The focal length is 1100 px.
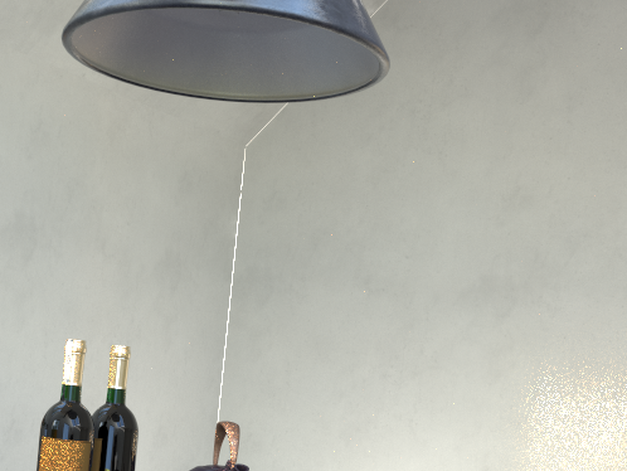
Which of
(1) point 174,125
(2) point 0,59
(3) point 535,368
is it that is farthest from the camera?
(1) point 174,125

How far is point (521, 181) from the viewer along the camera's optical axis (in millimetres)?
5402

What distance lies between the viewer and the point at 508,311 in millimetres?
5320

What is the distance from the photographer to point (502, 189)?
214 inches

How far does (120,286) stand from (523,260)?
1868mm

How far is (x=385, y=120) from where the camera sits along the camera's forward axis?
5795 millimetres

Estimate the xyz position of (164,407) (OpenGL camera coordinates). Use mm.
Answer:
(-754, -864, -5547)

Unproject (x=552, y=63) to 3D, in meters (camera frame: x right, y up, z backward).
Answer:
(1.06, 0.75, -5.44)

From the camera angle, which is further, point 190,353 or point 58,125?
point 190,353

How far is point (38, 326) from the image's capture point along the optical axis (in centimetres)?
473

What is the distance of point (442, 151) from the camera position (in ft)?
18.4

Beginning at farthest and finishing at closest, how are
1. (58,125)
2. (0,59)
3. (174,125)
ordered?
(174,125)
(58,125)
(0,59)

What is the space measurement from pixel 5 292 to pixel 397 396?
2.02m

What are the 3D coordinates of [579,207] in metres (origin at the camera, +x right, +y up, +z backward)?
(1.17, 0.10, -5.25)

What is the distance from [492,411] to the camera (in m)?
5.27

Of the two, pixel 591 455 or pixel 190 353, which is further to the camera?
pixel 190 353

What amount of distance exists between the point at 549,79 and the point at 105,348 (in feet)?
7.79

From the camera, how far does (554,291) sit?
5237 millimetres

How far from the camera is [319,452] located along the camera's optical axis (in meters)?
5.65

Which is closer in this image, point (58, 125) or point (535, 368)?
point (58, 125)

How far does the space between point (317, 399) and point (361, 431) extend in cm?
30

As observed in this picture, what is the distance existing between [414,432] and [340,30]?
4.26 metres

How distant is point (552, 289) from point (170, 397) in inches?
75.1
